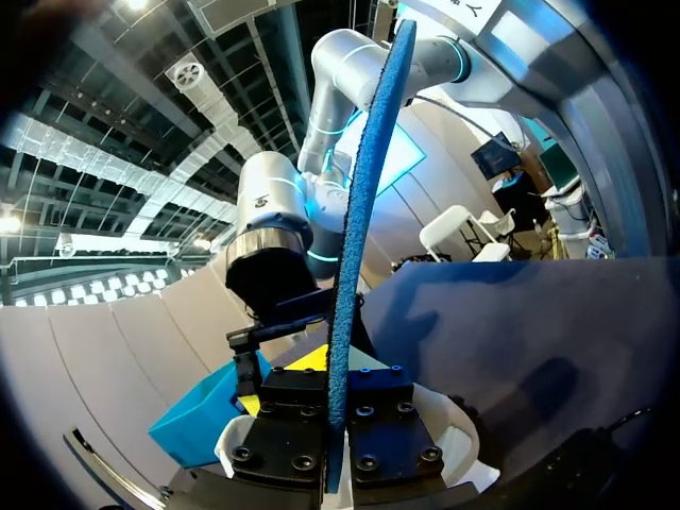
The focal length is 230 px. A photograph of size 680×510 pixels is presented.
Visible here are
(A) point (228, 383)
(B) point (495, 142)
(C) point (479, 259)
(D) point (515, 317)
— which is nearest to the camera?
(D) point (515, 317)

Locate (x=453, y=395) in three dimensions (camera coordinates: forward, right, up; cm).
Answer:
(20.3, 13.5, -15.9)

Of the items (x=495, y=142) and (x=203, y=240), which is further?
(x=203, y=240)

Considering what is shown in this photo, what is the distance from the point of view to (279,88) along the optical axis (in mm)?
4044

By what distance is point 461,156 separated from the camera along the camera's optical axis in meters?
1.994

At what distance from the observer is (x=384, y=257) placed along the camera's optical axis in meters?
2.104

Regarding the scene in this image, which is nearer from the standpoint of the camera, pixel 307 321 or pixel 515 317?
pixel 307 321

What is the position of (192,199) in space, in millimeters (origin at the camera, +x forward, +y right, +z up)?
(4729, -3704, 1560)

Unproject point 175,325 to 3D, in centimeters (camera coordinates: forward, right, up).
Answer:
(191.3, -176.9, -71.4)

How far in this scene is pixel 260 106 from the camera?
4.347 metres

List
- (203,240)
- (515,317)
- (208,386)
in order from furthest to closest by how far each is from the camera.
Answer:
(203,240), (208,386), (515,317)

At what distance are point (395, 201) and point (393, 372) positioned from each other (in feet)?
7.004

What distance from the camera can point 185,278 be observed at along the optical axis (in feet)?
7.322

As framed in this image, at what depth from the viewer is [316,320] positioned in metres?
0.210

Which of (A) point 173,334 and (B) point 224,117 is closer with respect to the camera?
(A) point 173,334

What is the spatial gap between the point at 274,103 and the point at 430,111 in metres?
4.294

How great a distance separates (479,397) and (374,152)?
0.253 m

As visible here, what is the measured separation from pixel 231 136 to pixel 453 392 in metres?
5.329

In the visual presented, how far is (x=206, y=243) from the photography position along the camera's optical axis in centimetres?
641.2

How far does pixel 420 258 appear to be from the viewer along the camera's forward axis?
1557mm

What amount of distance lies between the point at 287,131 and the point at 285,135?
150 mm

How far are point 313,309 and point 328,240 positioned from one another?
18.3 centimetres

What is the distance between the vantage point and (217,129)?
3.517 m
